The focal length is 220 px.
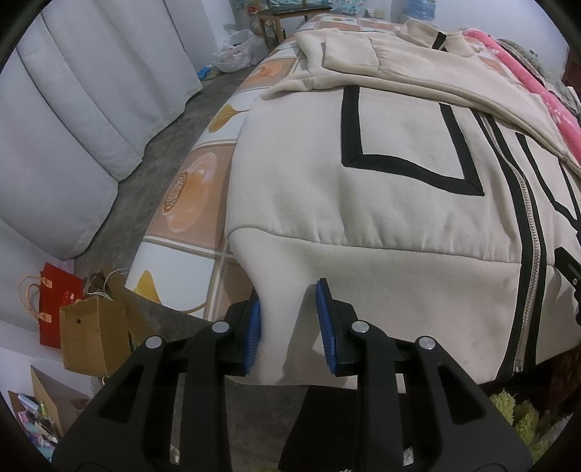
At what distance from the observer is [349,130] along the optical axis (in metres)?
0.16

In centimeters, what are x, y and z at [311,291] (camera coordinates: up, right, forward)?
(-3.4, 1.1, 12.3)

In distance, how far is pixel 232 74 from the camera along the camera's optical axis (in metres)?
1.23

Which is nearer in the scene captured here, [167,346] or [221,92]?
[167,346]

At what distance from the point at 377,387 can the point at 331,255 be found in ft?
0.27

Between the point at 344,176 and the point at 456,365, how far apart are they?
124 millimetres

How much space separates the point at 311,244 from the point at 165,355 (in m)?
0.10

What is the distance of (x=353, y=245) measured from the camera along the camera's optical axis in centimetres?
12.4

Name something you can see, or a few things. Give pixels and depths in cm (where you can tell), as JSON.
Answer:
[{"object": "red bag", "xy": [55, 301]}, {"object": "brown paper bag", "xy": [94, 338]}, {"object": "cream zip-up jacket", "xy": [399, 203], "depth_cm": 12.6}, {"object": "tiled-print sheet", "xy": [196, 196], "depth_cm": 16.5}]

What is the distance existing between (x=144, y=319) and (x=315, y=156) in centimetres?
75.1

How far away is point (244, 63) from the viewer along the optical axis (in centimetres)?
122.4

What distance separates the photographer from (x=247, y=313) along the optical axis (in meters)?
0.09

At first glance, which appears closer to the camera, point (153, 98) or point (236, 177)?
point (236, 177)

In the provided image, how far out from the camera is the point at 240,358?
0.07 meters

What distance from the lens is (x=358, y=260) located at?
0.399 ft

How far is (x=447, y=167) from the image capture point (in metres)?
0.14

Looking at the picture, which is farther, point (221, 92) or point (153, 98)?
point (221, 92)

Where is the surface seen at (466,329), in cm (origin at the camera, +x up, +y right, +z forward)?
(-6.1, 10.9, 9.8)
